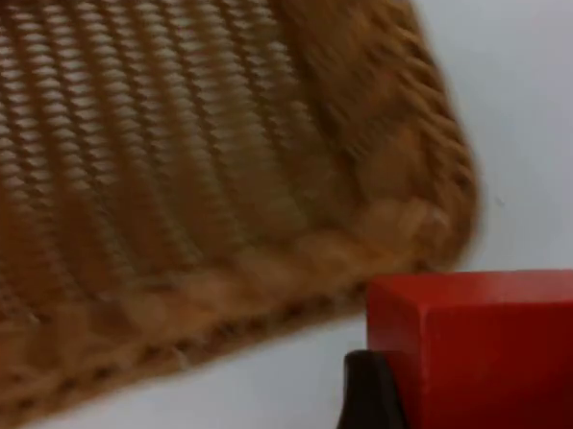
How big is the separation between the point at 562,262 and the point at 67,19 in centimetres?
35.7

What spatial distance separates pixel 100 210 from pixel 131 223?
0.063 ft

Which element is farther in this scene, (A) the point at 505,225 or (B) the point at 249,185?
(A) the point at 505,225

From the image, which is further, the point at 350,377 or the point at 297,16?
the point at 297,16

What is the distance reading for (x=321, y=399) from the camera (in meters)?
0.360

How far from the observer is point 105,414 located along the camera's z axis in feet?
1.118

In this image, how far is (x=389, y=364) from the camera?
103 millimetres

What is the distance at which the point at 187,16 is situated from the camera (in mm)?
376

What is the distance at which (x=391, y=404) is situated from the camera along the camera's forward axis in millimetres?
90

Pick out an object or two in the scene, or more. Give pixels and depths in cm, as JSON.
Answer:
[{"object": "red block", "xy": [492, 357], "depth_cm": 8.3}]

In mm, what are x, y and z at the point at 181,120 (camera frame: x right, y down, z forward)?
(-65, -58, 365)

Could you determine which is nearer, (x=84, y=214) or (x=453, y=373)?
(x=453, y=373)

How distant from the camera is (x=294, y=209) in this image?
363mm

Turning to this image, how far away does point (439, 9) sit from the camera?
418 mm

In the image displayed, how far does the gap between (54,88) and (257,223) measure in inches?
5.76

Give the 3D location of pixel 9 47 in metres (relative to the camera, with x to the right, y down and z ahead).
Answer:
(-0.167, -0.101, 0.360)

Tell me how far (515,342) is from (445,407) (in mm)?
14

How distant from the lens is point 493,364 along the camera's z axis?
0.272 ft
